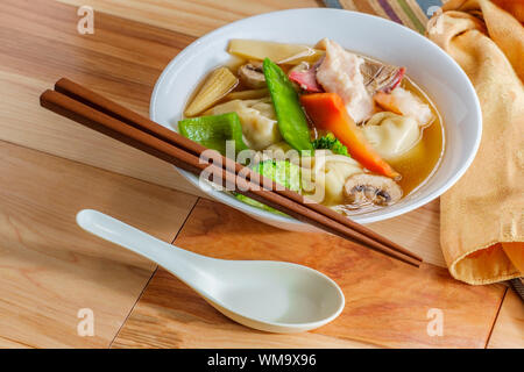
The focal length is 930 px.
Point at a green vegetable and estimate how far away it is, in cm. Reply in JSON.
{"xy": [287, 107], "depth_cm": 52.8}
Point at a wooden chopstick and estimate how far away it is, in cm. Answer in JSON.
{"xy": [191, 163], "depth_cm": 43.7}
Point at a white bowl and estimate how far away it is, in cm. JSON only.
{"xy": [358, 41], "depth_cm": 56.5}
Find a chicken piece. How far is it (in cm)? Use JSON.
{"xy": [346, 80], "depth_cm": 52.6}
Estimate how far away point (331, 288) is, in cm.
46.1
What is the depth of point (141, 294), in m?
0.466
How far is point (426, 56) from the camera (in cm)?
54.3
